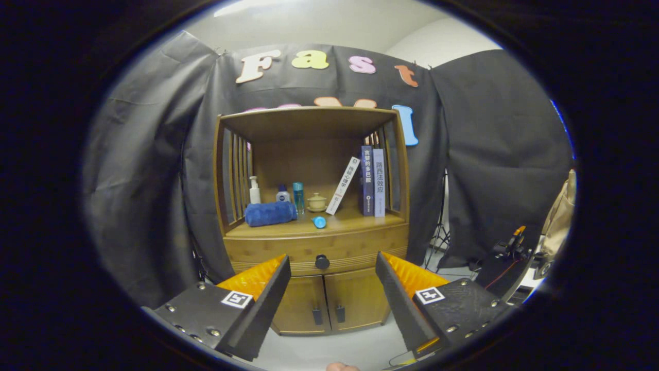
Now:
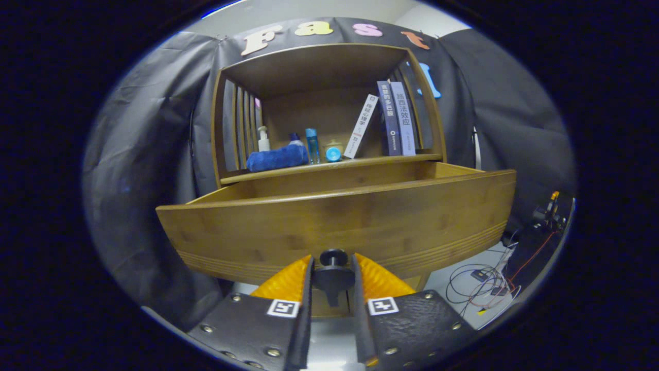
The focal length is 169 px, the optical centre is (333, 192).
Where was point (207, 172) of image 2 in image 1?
[198, 208]
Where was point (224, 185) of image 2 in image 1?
[229, 238]
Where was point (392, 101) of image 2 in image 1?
[371, 168]
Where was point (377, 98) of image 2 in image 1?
[359, 161]
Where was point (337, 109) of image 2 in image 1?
[322, 161]
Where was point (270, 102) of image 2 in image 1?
[260, 146]
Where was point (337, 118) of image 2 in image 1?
[322, 169]
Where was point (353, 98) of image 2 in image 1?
[338, 151]
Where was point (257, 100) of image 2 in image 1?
[249, 144]
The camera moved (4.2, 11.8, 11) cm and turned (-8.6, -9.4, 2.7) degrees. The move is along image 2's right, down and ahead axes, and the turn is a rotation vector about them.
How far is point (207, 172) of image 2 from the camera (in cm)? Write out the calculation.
In image 1: (198, 208)
Lens distortion: too large to triangulate
Depth ≈ 61.3 cm
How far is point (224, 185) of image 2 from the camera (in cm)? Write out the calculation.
In image 1: (229, 238)
Lens distortion: too large to triangulate
Depth ≈ 34.6 cm
